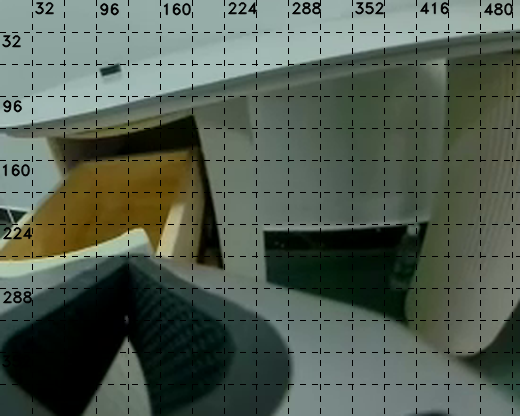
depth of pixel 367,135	86.2cm.
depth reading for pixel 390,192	97.3cm.
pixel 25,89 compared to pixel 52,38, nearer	Pixel 52,38.
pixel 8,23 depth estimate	60.5cm.
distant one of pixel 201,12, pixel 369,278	Pixel 369,278.
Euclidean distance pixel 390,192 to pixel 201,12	79.1cm.
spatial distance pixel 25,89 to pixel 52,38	27.2cm.
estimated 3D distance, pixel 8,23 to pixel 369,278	159.1cm.
